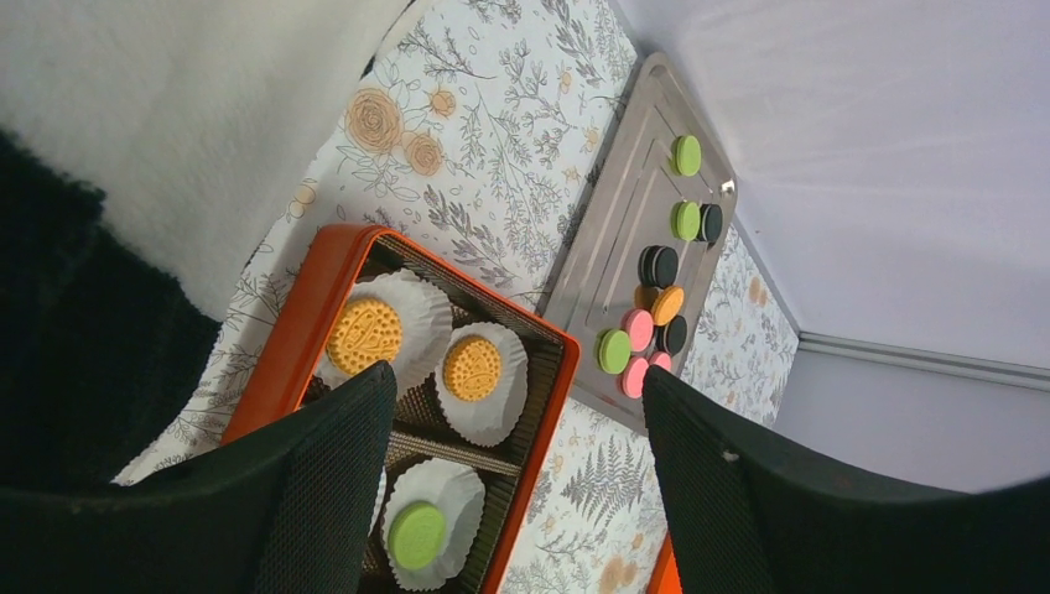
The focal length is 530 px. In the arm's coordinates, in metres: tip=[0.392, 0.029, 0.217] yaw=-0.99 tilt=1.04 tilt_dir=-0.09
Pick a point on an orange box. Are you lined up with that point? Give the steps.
Orange box: at (352, 248)
Spot straight below the gripper: (248, 302)
Error right in the picture ≈ 0.036 m
Error up in the picture ≈ 0.030 m
Picture right, in the arm's axes = (cos(yaw), sin(yaw)) = (cos(-0.99), sin(-0.99)) = (0.549, -0.836)
Picture up, in the arm's axes = (-sin(yaw), cos(yaw)) = (0.836, 0.549)
Move = error right · picture right + error up · picture up = 0.036 · (0.549, -0.836) + 0.030 · (0.836, 0.549) = (0.045, -0.014) m
New position = tip + move = (0.392, 0.029) + (0.045, -0.014) = (0.437, 0.015) m
Distance to move = √(0.045² + (-0.014)²) = 0.047 m
Lined up (within 0.02 m)? 0.047 ≥ 0.02, so no
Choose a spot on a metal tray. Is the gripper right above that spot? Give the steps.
Metal tray: at (624, 223)
Spot straight below the gripper: (248, 302)
Error right in the picture ≈ 0.352 m
Error up in the picture ≈ 0.046 m
Picture right, in the arm's axes = (cos(yaw), sin(yaw)) = (cos(-0.99), sin(-0.99)) = (0.549, -0.836)
Picture up, in the arm's axes = (-sin(yaw), cos(yaw)) = (0.836, 0.549)
Move = error right · picture right + error up · picture up = 0.352 · (0.549, -0.836) + 0.046 · (0.836, 0.549) = (0.232, -0.269) m
New position = tip + move = (0.392, 0.029) + (0.232, -0.269) = (0.624, -0.240) m
Distance to move = √(0.232² + (-0.269)²) = 0.355 m
Lined up (within 0.02 m)? 0.355 ≥ 0.02, so no
